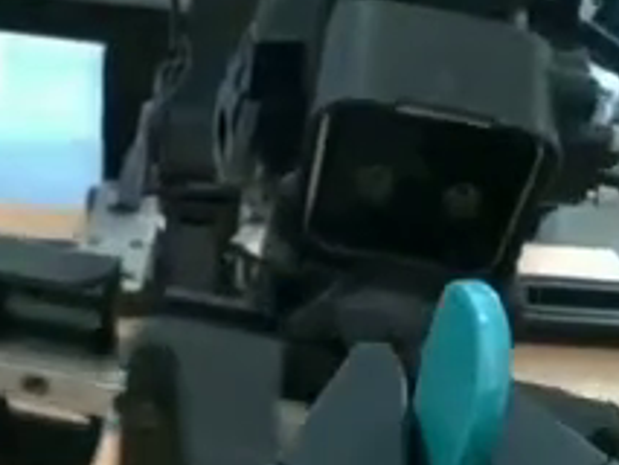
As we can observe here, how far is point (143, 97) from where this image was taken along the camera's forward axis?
98.8 cm

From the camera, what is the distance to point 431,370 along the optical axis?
9.2 cm

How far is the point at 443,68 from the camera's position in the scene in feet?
0.620

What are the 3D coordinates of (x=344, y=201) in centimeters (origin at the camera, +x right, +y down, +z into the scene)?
(0.7, -0.7, 20.0)

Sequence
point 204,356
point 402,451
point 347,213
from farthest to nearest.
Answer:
1. point 347,213
2. point 204,356
3. point 402,451

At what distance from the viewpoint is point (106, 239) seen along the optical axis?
667 mm

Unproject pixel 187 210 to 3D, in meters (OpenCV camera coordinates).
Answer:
(-0.080, -0.015, 0.622)

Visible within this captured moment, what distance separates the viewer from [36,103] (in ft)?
12.106

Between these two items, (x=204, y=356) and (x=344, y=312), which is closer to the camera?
(x=204, y=356)

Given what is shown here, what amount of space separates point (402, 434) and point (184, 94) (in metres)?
0.494

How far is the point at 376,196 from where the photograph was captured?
7.81 inches

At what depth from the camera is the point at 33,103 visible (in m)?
3.687

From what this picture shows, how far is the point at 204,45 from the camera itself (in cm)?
54.1

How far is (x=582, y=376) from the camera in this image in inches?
23.85

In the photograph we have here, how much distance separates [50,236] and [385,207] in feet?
1.751

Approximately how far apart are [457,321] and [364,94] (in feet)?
0.327

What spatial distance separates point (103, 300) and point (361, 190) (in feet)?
0.194

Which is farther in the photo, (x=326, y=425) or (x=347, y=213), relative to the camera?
(x=347, y=213)

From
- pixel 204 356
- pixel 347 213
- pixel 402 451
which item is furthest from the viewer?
pixel 347 213

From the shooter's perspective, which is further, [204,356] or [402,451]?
[204,356]

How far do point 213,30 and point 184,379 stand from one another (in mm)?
388

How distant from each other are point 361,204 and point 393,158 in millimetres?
14

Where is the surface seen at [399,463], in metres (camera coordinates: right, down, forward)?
(0.007, 0.019, 0.077)
